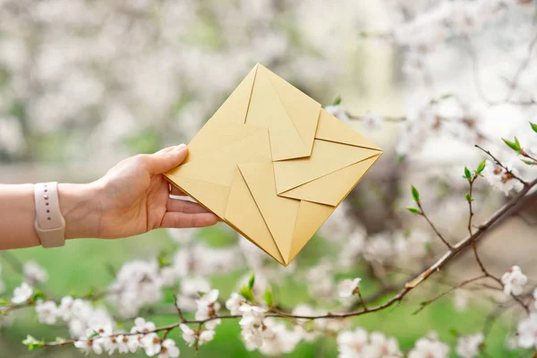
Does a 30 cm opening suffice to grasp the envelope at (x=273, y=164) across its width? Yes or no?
yes
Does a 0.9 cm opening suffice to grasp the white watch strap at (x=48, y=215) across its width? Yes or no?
no
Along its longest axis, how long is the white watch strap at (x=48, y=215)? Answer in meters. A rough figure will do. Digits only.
0.06
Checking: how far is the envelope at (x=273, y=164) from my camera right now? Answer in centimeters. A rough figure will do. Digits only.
63
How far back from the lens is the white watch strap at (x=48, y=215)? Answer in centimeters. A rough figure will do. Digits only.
62
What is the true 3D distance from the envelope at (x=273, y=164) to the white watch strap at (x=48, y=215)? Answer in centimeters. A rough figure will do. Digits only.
20
